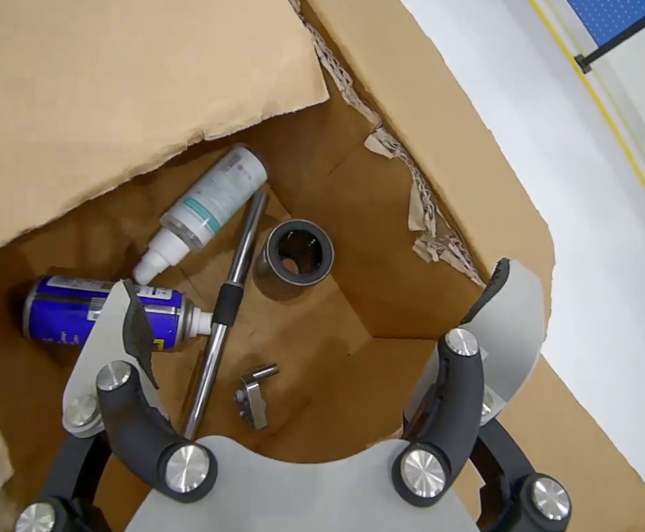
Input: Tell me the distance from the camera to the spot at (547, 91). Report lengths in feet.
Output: 5.7
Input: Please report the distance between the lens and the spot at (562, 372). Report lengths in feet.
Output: 4.4
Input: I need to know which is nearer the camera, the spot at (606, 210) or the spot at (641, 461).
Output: spot at (641, 461)
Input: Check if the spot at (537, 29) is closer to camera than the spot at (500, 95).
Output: No
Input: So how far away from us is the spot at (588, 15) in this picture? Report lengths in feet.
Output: 5.9
